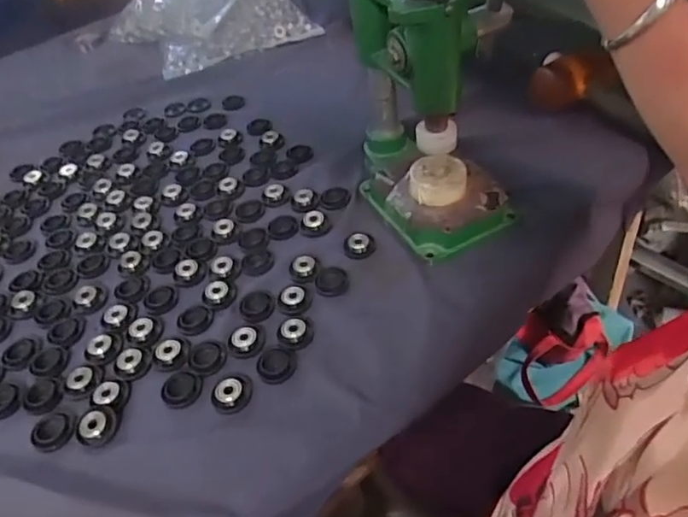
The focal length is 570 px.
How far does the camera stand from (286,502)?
432 mm

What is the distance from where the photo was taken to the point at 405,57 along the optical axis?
0.477 m

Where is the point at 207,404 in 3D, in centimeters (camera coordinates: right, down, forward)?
(-11.3, 12.1, 47.9)

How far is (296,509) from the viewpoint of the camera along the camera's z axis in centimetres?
43.8

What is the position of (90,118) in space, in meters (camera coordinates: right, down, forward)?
(-0.382, -0.212, 0.868)

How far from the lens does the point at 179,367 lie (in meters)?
0.506

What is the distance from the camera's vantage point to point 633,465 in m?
0.253

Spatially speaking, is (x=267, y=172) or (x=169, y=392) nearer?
(x=169, y=392)

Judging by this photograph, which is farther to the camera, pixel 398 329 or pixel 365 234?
pixel 365 234

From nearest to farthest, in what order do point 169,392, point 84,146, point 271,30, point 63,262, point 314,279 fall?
point 169,392, point 314,279, point 63,262, point 84,146, point 271,30

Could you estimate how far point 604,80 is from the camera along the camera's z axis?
701 millimetres

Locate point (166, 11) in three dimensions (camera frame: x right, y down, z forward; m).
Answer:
(-0.286, -0.399, 0.922)

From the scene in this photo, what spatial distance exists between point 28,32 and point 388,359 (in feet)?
4.105

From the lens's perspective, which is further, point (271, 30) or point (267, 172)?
point (271, 30)

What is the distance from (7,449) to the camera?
0.470 metres

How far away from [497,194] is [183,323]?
33.1 centimetres

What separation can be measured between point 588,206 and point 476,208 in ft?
0.449

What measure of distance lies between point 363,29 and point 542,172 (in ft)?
0.824

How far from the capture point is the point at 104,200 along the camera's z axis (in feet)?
2.246

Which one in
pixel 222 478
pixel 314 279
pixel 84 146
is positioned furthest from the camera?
pixel 84 146

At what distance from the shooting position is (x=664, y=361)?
1.015 ft

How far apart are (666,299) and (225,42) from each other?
0.885 meters

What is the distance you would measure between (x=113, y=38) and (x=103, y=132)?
11.76 inches
